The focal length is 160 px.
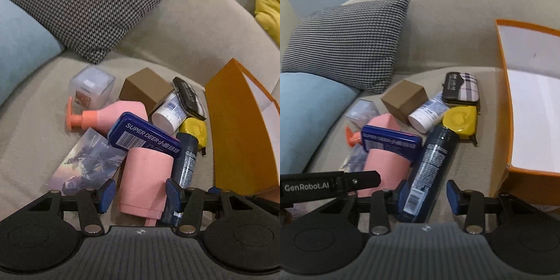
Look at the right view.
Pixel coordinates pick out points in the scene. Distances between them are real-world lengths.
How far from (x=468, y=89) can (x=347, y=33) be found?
30.5 centimetres

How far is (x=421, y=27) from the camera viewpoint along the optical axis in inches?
12.53

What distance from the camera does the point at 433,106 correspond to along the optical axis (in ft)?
0.801

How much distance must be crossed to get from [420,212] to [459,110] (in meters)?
0.148

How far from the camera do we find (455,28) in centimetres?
29.8

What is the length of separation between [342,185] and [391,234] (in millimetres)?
79

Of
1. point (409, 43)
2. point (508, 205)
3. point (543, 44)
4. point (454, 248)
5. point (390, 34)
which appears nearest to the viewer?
point (454, 248)

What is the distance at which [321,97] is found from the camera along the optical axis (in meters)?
0.317

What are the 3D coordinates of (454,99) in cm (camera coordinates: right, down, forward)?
(5.1, -6.0, 22.6)

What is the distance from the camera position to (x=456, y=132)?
0.206m

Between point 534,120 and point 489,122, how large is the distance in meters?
0.078

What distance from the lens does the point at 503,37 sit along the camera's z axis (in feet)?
0.728

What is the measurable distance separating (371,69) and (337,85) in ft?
0.335

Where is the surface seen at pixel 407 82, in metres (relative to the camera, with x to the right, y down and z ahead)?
(-0.023, -0.102, 0.270)

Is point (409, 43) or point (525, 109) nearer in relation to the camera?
point (525, 109)

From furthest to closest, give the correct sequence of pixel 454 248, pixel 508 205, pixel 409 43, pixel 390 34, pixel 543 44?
pixel 409 43 > pixel 390 34 > pixel 543 44 > pixel 508 205 > pixel 454 248

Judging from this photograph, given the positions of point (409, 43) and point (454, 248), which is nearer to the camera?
point (454, 248)

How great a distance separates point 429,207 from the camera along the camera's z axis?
16.7 centimetres

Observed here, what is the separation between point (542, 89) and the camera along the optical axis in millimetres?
231

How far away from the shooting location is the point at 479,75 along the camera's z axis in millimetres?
305

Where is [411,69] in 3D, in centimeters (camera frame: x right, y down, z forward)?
(-2.6, -18.8, 39.8)

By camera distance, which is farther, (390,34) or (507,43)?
(390,34)

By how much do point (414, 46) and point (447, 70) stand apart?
4.21 inches
